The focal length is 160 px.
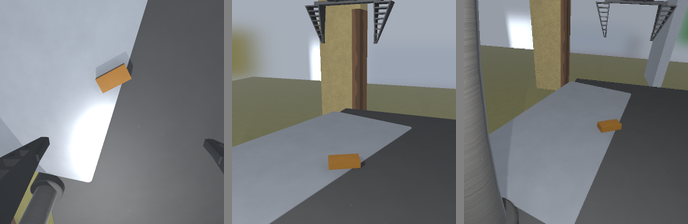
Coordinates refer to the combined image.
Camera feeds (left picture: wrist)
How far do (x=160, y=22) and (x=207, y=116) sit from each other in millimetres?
227

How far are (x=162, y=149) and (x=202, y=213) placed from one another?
28.4cm

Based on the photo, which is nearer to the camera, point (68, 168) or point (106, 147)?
point (106, 147)

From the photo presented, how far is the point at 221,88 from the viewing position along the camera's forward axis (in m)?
0.339

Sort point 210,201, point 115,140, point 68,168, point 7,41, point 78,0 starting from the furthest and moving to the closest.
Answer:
point 210,201, point 68,168, point 115,140, point 7,41, point 78,0

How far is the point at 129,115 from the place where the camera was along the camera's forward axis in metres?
0.365

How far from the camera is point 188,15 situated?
0.285 meters

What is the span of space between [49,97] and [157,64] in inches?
9.26

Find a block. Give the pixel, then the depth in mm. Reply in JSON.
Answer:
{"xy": [113, 78], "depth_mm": 312}

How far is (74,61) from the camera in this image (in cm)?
31.7

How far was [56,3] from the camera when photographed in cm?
27.7

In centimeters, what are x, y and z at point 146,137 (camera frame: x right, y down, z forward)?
(8.4, 6.2, 38.9)

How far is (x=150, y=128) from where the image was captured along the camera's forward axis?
37.9 cm

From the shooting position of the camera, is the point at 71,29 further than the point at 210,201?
No

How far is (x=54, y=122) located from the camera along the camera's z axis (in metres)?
0.372

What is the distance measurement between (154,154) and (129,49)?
0.257 m

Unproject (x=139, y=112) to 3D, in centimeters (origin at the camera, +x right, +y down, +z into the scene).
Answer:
(6.1, 0.2, 36.2)

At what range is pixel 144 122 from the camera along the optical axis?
1.222 feet
